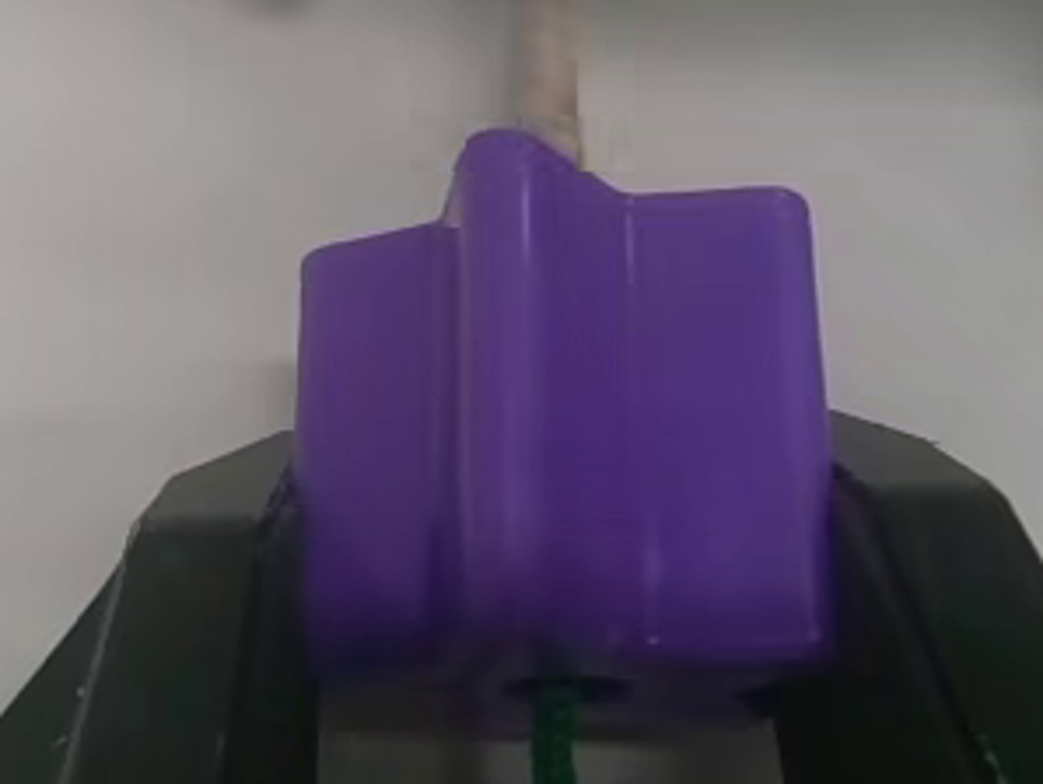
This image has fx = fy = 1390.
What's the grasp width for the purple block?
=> 3.1 cm
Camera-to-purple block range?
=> 7.4 cm
